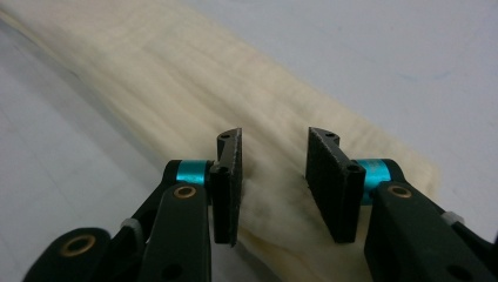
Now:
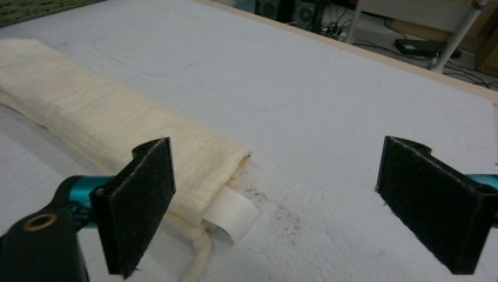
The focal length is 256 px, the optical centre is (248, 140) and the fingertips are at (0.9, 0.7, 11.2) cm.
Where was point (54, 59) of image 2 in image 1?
out of view
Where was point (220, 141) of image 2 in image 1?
[383, 140]
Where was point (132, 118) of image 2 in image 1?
[222, 78]
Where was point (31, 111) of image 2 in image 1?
[52, 47]
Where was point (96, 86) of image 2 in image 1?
[154, 10]
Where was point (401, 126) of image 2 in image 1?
out of view
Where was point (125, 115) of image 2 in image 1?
[209, 72]
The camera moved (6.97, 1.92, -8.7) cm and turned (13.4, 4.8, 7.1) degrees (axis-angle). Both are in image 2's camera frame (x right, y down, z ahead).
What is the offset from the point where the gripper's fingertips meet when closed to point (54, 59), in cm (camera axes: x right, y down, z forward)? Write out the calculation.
In image 1: out of view, so can't triangulate
Estimated depth ≈ 25.8 cm
Right of the camera ≈ -19.8 cm
Down from the camera ≈ -8.3 cm
Offset = (right, down, depth) - fingertips = (-19.8, -8.3, 25.8) - (0.9, 0.7, 11.2) = (-20.7, -9.0, 14.6) cm
Between the fingers? no
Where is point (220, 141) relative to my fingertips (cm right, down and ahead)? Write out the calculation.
In image 1: (383, 140)
Lens distortion: small
Corrected for the turn = (383, 140) rotated by (-13.4, -4.8, -7.1) degrees = (362, 184)
Disparity in x = 362 - 220 = 142 px
Pixels from centre = 362 - 248 = 114 px
Depth = (focal length × move right - pixels from centre × move ahead) / disparity = (256 × 6.97 - 114 × (-8.7)) / 142 = (1784.32 - (-991.8)) / 142 = 2776.12 / 142 = 19.6 cm
Right of the camera = (x - centre x) × depth / focal length = (220 - 248) × 19.6 / 256 = -2.1 cm
Down from the camera = (y - centre y) × depth / focal length = (141 - 140) × 19.6 / 256 = 0.1 cm
Offset = (right, down, depth) - fingertips = (-2.1, 0.1, 19.6) - (0.9, 0.7, 11.2) = (-3.0, -0.6, 8.4) cm
Between the fingers? no
